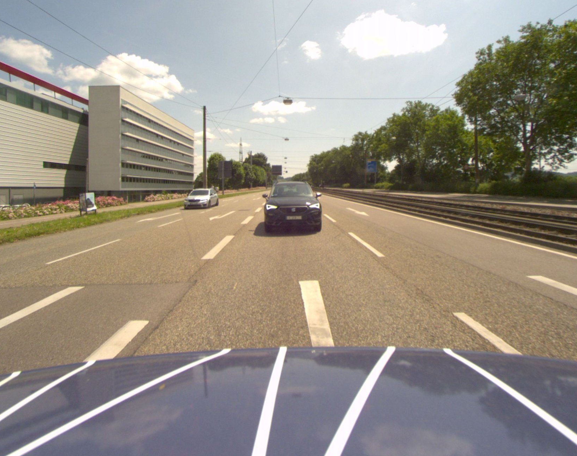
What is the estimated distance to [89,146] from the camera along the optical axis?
238 ft

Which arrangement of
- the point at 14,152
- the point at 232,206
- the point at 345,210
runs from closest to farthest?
1. the point at 345,210
2. the point at 232,206
3. the point at 14,152

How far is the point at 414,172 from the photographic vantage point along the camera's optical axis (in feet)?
210

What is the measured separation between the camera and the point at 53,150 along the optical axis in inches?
2900

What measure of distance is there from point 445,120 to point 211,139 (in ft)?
117

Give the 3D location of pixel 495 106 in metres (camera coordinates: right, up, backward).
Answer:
(22.64, 13.36, -33.89)

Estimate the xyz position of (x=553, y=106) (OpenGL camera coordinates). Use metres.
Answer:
(21.37, 9.86, -25.08)

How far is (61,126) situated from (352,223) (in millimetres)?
89682

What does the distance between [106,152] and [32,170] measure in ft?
49.5

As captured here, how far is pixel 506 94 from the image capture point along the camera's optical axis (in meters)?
33.3

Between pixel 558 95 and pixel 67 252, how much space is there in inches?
1599

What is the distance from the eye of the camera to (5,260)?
25.9 feet

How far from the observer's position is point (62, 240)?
10.8 metres

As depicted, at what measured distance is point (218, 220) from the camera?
15.1 metres

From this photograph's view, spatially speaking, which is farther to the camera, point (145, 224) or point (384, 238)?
point (145, 224)

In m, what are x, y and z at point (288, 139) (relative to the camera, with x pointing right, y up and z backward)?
(-0.06, 13.64, -47.75)

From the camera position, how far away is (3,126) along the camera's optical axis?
6024cm

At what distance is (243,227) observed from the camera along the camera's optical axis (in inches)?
498

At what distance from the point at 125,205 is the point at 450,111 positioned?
5430 centimetres

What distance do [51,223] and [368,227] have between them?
1322 cm

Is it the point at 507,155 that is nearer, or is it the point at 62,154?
the point at 507,155

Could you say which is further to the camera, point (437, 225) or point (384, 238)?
point (437, 225)

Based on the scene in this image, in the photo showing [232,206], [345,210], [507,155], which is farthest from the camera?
[507,155]
